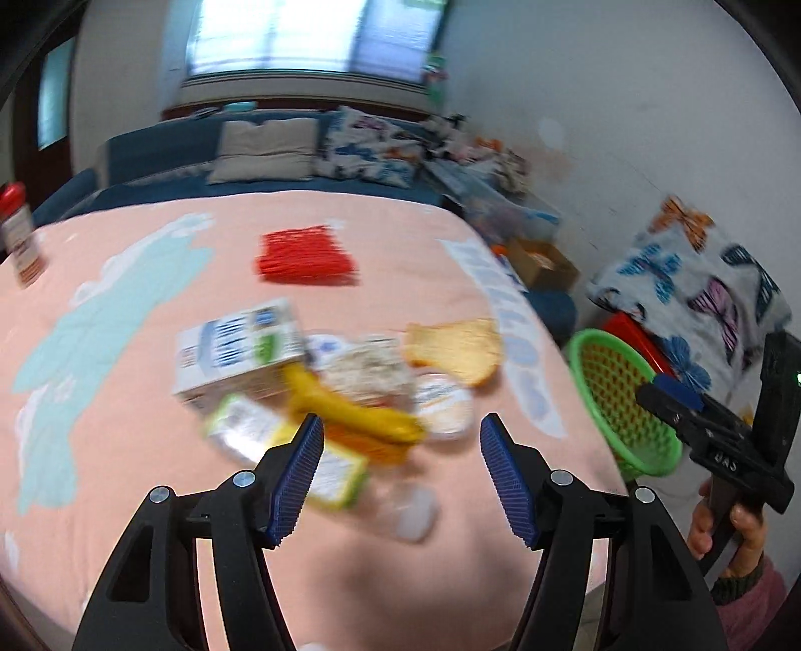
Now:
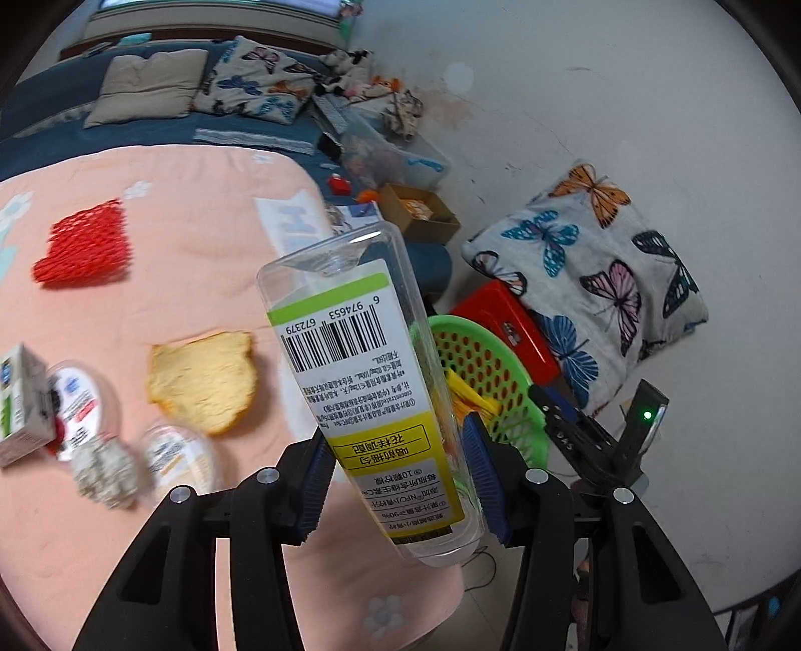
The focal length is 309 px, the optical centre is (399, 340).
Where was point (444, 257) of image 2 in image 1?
[568, 303]
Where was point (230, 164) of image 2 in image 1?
[404, 212]
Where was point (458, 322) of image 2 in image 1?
[604, 336]
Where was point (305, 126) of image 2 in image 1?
[422, 190]
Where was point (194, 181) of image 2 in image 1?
[382, 222]
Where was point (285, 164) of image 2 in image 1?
[448, 215]
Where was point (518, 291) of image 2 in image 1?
[640, 319]
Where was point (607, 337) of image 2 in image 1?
[714, 350]
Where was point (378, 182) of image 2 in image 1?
[504, 237]
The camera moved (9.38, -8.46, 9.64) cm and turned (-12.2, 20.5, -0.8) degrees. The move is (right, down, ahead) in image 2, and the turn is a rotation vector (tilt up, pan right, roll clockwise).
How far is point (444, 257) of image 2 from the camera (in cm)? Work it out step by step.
Match in image 1: (568, 303)
Lens distortion: too large to triangulate
Depth by eye ≈ 109.8 cm
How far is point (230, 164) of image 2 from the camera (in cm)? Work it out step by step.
Match in image 1: (404, 212)
Lens distortion: too large to triangulate
Depth by eye ≈ 37.2 cm
